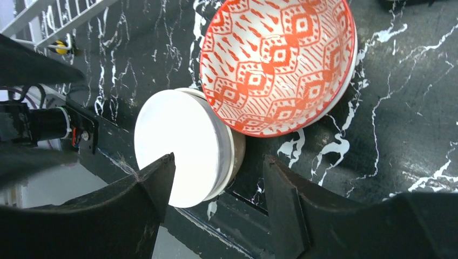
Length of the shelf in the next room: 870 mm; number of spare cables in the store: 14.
How distant is the white bowl seen at (180, 146) from the gripper fingertips? Roughly is fine.
Answer:
About 7 cm from the white bowl seen at (180, 146).
How close are the fingertips to the red-patterned bowl seen at (277, 65), distance-wise? Roughly is fine.
Answer:
roughly 11 cm
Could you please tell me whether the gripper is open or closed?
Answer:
The gripper is open, with a gap between its two fingers.
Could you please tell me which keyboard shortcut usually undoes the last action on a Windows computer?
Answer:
Ctrl + Z.
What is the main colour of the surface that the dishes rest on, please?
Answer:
Black, with white veins.
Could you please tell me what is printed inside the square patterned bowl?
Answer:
A zigzag and diamond-like pattern, but the bowl is round.
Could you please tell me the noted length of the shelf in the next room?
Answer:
The shelf in the next room is noted as 870 mm long.
